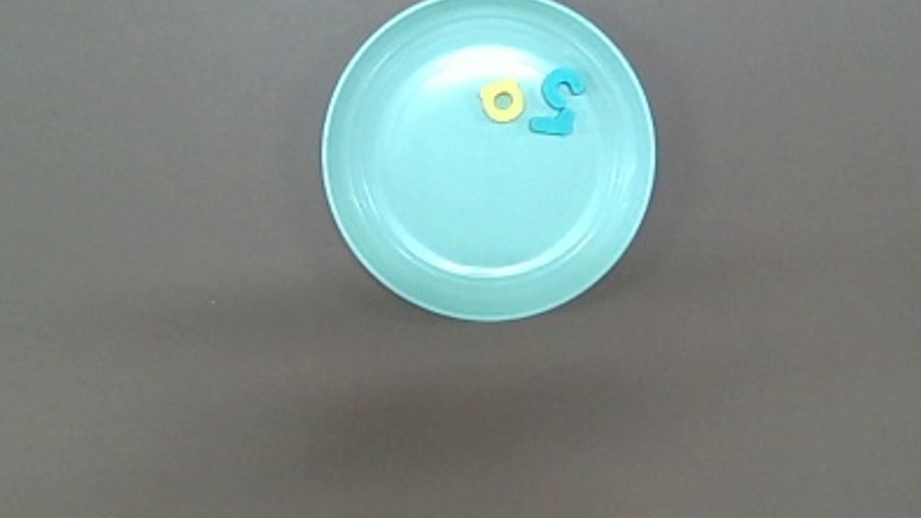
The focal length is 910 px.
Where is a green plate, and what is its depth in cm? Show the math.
Position in the image: (434, 218)
Edges: (322, 155), (656, 155)
Size in pixels = 656 − 322 = 334 px
Actual size ≈ 19.9 cm
Depth = focal length × actual size / size in pixels = 910 × 19.9 / 334 = 54.2 cm
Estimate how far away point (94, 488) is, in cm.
58.5
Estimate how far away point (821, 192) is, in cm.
57.6
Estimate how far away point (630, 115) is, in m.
0.542
